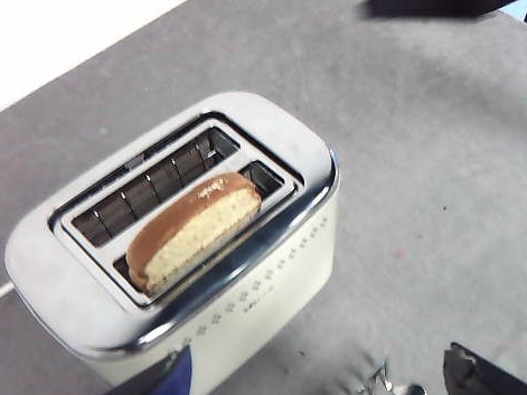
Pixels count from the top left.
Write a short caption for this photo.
A piece of bread sits in one slot of a two-slot toaster on a grey surface.
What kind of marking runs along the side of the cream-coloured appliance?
A row of small grey dotted marks runs along its side near the top.
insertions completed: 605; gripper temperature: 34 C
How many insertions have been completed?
605 insertions
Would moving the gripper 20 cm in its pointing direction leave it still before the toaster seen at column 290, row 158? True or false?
True.
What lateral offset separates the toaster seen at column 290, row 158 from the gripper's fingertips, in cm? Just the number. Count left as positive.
+2.4
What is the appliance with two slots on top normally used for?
Toasting bread
